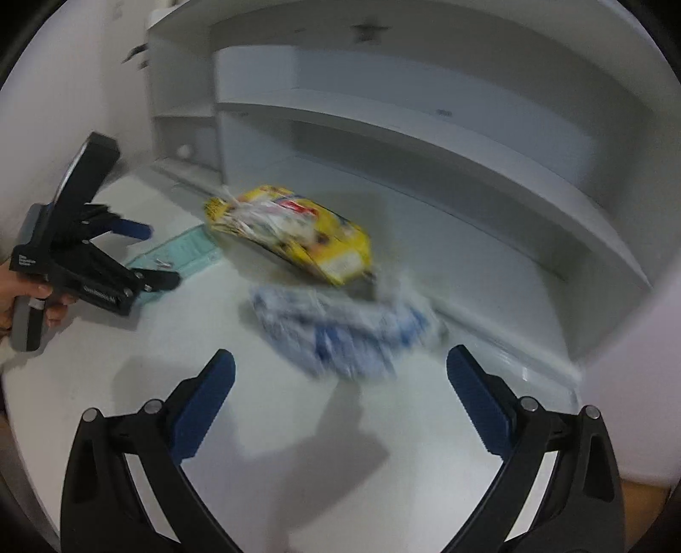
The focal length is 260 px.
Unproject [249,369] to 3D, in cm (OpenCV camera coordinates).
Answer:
(-6.3, 6.1, 16.2)

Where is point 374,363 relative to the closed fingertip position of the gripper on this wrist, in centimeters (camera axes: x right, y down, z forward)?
(1.8, 1.3, 2.0)

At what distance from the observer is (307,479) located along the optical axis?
11.7 cm

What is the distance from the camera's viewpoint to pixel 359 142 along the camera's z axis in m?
0.329

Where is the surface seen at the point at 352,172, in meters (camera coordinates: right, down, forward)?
(0.014, -0.159, 0.365)

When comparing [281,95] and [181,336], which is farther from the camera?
[281,95]

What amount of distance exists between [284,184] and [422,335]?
0.271 meters

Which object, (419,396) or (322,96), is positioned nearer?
(419,396)

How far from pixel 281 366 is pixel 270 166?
1.054 ft

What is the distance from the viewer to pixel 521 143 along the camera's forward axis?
8.30 inches

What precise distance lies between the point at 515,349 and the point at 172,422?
0.246 metres

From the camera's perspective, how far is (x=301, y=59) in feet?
0.908

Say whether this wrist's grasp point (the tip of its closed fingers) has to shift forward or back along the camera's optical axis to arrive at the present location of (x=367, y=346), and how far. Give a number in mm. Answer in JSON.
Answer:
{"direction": "forward", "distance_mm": 23}

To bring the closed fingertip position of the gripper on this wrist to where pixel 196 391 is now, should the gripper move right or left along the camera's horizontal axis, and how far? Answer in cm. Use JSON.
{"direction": "left", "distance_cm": 5.0}

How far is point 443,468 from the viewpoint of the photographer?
12.5 centimetres

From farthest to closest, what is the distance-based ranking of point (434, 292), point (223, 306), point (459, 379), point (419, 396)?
point (434, 292)
point (223, 306)
point (419, 396)
point (459, 379)

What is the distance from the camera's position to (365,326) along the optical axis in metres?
0.155

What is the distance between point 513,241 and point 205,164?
1.498 feet

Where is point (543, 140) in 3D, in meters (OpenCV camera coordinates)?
(0.220, -0.152, 0.191)

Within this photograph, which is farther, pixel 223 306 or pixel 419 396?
pixel 223 306

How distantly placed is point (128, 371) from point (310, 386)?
0.470 feet

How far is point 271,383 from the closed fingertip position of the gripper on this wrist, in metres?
0.064

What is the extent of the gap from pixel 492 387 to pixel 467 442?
103 mm

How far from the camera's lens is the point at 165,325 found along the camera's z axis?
17.2 centimetres

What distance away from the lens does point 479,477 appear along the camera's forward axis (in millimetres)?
118

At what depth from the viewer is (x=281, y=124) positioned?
13.55 inches

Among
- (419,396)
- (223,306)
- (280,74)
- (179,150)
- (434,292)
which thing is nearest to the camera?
(419,396)
